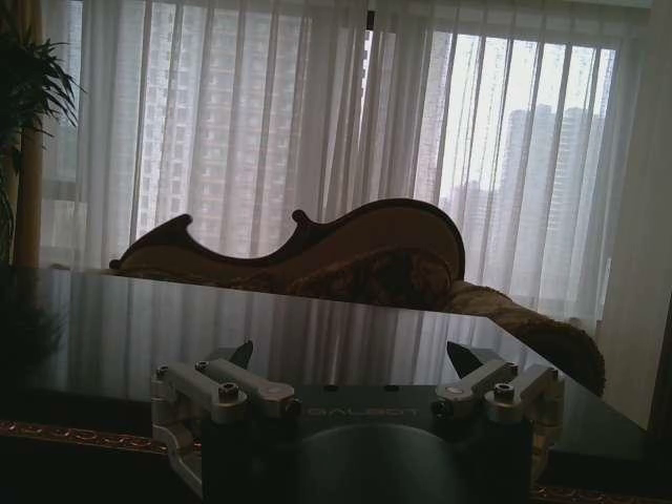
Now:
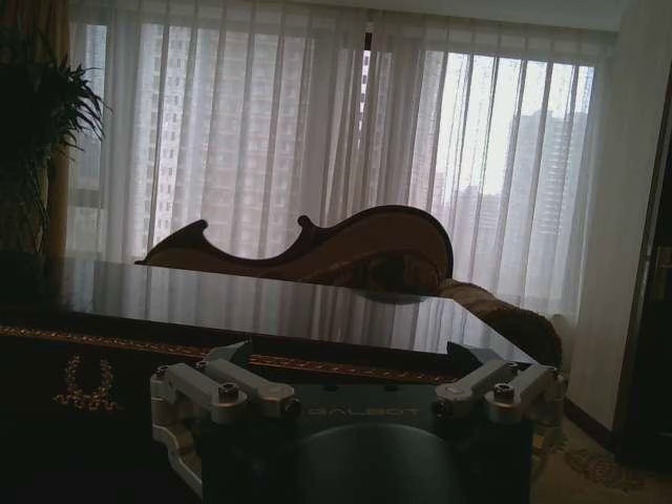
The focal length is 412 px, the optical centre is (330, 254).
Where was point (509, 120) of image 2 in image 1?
[524, 106]
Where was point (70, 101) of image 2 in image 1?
[37, 80]
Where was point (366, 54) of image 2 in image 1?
[369, 34]
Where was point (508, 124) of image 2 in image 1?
[523, 111]
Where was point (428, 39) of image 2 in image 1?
[436, 17]
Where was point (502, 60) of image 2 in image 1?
[517, 41]
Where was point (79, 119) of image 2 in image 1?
[48, 101]
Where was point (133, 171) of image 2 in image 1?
[114, 161]
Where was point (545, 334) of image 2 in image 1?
[586, 352]
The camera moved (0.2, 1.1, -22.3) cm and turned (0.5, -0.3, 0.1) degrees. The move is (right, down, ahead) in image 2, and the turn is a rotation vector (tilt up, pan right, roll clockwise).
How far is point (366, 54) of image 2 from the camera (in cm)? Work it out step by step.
In image 1: (369, 34)
Lens distortion: small
Corrected for the turn = (369, 34) rotated by (-0.5, 0.3, -0.1) degrees = (371, 38)
Disparity in y = 38 − 54 = -16 px
Pixels from centre = 38 − 254 = -216 px
Depth = (focal length × move down − pixels from centre × move ahead) / disparity = (412 × 1.1 − (-216) × (-22.3)) / (-16) = (453.2 − 4816.8) / (-16) = -4363.6 / (-16) = 272.7 cm
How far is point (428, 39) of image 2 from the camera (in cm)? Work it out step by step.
In image 1: (436, 17)
Lens distortion: small
Corrected for the turn = (436, 17) rotated by (-0.5, 0.3, -0.1) degrees = (437, 21)
Disparity in y = 21 − 39 = -18 px
Pixels from centre = 21 − 254 = -233 px
Depth = (focal length × move down − pixels from centre × move ahead) / disparity = (412 × 1.1 − (-233) × (-22.3)) / (-18) = (453.2 − 5195.9) / (-18) = -4742.7 / (-18) = 263.5 cm
